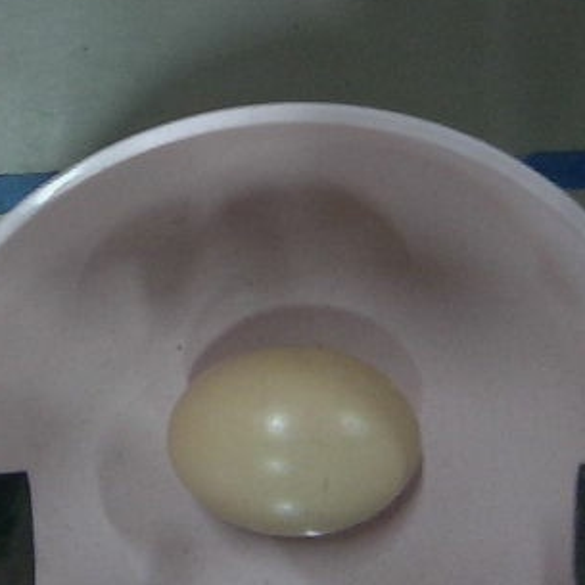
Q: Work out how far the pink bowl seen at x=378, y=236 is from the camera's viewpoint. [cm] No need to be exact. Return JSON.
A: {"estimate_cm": 21}
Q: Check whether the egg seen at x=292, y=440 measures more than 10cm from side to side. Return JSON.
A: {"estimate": false}
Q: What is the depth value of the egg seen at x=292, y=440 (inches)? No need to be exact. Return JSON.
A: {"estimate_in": 8}
